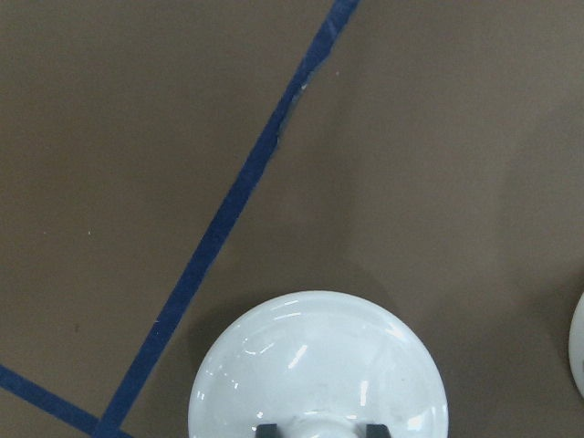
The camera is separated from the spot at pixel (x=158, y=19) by 18.6 cm.
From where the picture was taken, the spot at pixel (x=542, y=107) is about 18.6 cm away.
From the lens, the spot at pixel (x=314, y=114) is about 18.8 cm away.
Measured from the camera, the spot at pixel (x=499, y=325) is 19.4 cm away.
